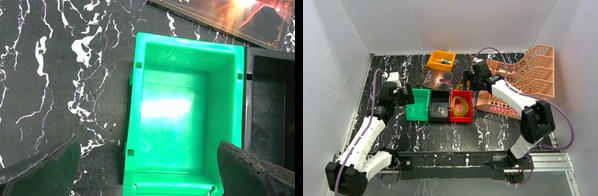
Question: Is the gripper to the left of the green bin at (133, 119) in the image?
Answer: No.

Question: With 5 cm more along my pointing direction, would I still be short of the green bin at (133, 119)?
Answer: Yes.

